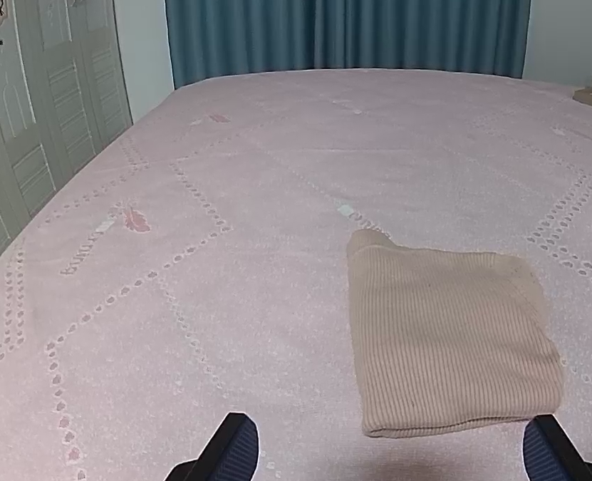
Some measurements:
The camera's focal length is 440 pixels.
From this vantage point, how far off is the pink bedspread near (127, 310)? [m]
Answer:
0.57 m
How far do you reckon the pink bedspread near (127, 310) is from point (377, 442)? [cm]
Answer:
38 cm
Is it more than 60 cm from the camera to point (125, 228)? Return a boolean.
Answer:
true
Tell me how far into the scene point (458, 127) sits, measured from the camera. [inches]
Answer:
41 in
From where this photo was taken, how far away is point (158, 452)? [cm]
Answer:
38 cm
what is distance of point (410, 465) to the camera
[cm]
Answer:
34 cm
